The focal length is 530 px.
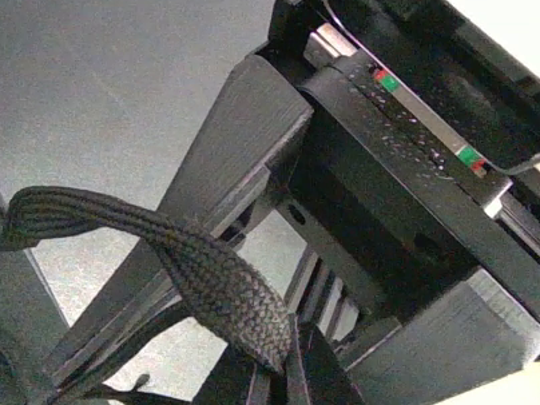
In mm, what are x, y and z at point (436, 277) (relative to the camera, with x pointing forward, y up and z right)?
(116, -16, 36)

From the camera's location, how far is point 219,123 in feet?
0.352

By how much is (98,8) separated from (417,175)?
227 millimetres

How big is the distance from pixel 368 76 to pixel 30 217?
0.077m

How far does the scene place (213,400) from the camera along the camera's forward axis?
6.4 cm

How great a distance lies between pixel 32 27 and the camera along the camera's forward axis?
24.2 centimetres

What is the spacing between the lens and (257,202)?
0.414 feet

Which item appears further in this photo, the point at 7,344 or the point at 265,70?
the point at 7,344

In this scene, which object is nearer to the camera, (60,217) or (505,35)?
(505,35)

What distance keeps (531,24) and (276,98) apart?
56mm

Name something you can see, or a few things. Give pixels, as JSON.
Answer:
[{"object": "flat black lace", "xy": [206, 269]}]

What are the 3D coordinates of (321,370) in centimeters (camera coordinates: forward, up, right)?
(7.1, -2.2, 0.7)

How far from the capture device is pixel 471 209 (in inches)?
4.03

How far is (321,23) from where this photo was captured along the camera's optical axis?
0.121m

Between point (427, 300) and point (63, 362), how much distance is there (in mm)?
75

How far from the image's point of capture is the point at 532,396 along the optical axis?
0.732 m

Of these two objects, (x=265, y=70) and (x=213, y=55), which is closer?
(x=265, y=70)

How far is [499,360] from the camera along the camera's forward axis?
9.6 cm
